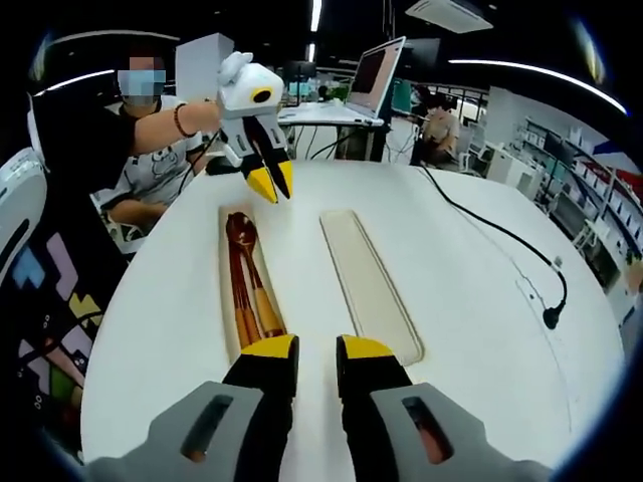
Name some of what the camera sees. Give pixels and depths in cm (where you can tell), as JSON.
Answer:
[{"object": "long cream cutlery case", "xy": [225, 291], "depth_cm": 19.9}, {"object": "plug", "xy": [550, 317]}, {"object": "laptop", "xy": [377, 75], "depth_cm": 42.3}, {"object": "dark wooden spoon", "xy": [241, 229], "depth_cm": 25.5}]

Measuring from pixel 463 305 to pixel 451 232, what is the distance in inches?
5.97

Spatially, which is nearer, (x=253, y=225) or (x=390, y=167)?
(x=253, y=225)

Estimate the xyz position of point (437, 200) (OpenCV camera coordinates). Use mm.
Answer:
(250, -86, 393)

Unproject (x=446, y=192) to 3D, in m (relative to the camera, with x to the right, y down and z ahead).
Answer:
(0.305, -0.117, 0.432)

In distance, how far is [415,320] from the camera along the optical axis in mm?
181

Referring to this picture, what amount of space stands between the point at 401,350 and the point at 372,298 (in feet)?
0.205

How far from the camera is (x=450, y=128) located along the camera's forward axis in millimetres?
1603

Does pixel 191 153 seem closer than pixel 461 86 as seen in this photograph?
Yes

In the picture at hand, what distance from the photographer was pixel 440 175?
531mm

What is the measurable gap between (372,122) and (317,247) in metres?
0.347

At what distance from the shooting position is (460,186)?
48.3 cm

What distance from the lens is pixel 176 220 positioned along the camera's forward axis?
0.961ft

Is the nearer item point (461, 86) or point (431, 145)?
point (431, 145)

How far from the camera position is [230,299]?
192 mm

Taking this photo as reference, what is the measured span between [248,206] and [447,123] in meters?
2.198

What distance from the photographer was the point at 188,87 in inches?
103.11

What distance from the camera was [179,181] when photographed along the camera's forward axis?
0.620 meters
